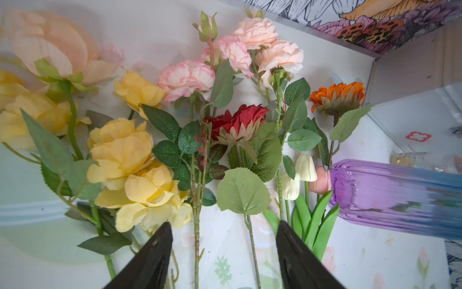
Is it the red flower at pixel (x=235, y=125) or the orange flower at pixel (x=337, y=97) that is farther from the gripper's fingertips?
Answer: orange flower
is the pink tulip bud at pixel (x=321, y=180) down or up from the red flower at pixel (x=235, y=125) in the photo? one word answer
Answer: down
Down or up in the picture: which way must the vase at pixel (x=399, y=195) go to end up at the red flower at pixel (x=235, y=125)?
Answer: up
